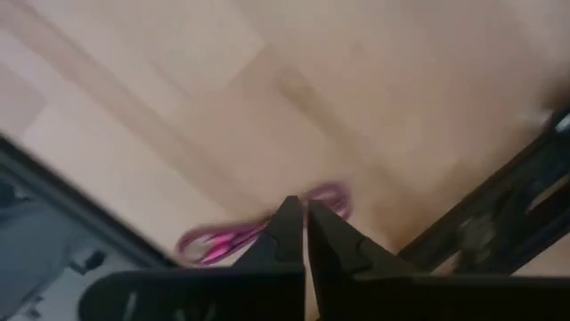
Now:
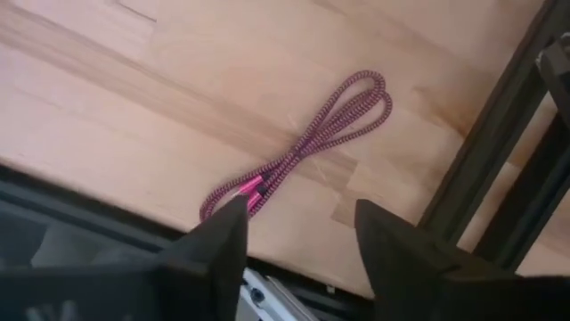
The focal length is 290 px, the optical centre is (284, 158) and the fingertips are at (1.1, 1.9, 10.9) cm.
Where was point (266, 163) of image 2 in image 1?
[238, 225]
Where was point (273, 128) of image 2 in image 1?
[252, 200]
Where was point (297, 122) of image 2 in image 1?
[271, 198]
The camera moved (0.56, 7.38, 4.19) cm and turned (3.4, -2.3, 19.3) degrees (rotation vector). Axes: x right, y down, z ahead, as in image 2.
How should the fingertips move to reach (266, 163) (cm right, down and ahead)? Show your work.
In image 1: (238, 225)
Lens distortion: small
With the camera's turn undone = (238, 225) rotated by (-3.4, 2.3, -19.3) degrees = (277, 253)
Disparity in y = 253 - 163 = 90 px
Pixels from centre = 253 - 158 = 95 px
Depth = (focal length × move down - pixels from centre × move ahead) / disparity = (290 × 7.38 - 95 × 4.19) / 90 = (2140.2 - 398.05) / 90 = 1742.15 / 90 = 19.4 cm
Right of the camera = (x - centre x) × depth / focal length = (266 - 284) × 19.4 / 290 = -1.2 cm
Down from the camera = (y - centre y) × depth / focal length = (163 - 158) × 19.4 / 290 = 0.3 cm
Offset = (right, down, depth) - fingertips = (-1.2, 0.3, 19.4) - (1.1, 1.9, 10.9) = (-2.3, -1.6, 8.5) cm
Is that point where the fingertips would close? no
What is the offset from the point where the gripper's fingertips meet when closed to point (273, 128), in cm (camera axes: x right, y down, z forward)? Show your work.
In image 1: (252, 200)
Lens distortion: small
With the camera's turn undone = (252, 200) rotated by (-3.4, 2.3, -19.3) degrees = (282, 224)
Disparity in y = 224 - 128 = 96 px
Pixels from centre = 224 - 158 = 66 px
Depth = (focal length × move down - pixels from centre × move ahead) / disparity = (290 × 7.38 - 66 × 4.19) / 96 = (2140.2 - 276.54) / 96 = 1863.66 / 96 = 19.4 cm
Right of the camera = (x - centre x) × depth / focal length = (273 - 284) × 19.4 / 290 = -0.7 cm
Down from the camera = (y - centre y) × depth / focal length = (128 - 158) × 19.4 / 290 = -2.0 cm
Offset = (right, down, depth) - fingertips = (-0.7, -2.0, 19.4) - (1.1, 1.9, 10.9) = (-1.8, -3.9, 8.5) cm
Is that point where the fingertips would close? no
